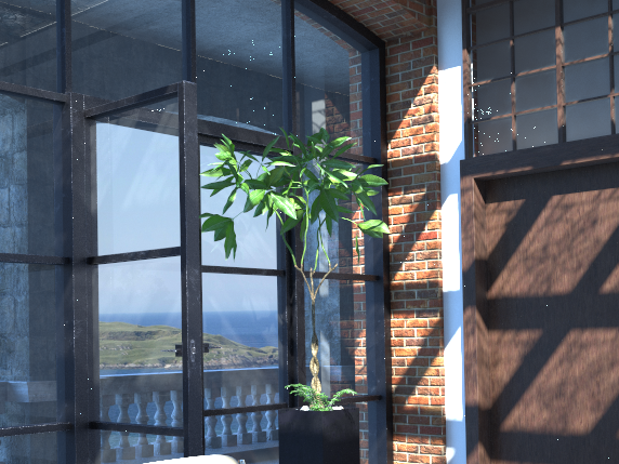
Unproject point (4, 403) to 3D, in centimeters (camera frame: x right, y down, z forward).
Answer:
(-145, 82, 446)

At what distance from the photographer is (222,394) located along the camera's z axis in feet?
18.2

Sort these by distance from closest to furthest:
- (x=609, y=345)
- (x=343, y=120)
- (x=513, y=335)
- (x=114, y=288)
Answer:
(x=114, y=288)
(x=609, y=345)
(x=513, y=335)
(x=343, y=120)

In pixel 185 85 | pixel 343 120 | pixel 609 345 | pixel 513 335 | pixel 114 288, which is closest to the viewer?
pixel 185 85

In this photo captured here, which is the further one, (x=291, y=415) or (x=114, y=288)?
(x=291, y=415)

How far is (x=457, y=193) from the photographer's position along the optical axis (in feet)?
21.4

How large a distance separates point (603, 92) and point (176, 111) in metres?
2.75

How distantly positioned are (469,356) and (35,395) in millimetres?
2917

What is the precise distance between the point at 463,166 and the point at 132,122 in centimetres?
254

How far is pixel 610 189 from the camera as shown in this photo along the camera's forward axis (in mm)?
5903

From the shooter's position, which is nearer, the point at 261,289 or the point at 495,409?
the point at 261,289

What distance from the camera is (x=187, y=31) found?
5.59 m

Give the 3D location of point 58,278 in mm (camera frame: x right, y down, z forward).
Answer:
(-1260, 232, 4761)

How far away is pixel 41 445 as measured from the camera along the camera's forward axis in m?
4.58

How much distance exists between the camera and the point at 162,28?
17.9 feet

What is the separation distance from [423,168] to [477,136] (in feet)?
1.45

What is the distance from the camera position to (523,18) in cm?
627

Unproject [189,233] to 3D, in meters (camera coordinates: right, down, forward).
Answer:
(-0.54, 0.01, 4.34)

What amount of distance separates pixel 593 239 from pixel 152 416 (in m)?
2.99

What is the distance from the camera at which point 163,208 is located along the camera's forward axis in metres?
4.49

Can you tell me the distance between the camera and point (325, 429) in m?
5.13

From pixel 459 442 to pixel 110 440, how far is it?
2652 millimetres
